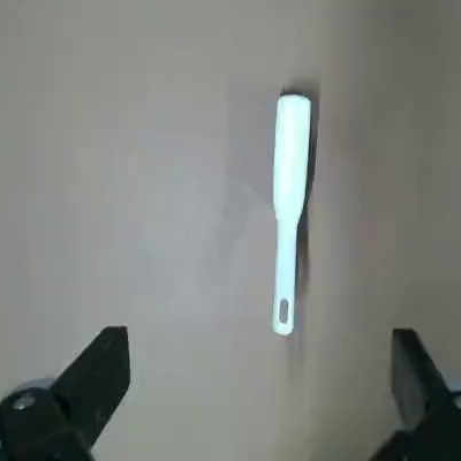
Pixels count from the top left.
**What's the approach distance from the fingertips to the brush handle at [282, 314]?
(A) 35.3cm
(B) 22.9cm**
A

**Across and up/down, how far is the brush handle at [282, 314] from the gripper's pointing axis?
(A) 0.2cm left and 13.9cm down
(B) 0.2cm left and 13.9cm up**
A

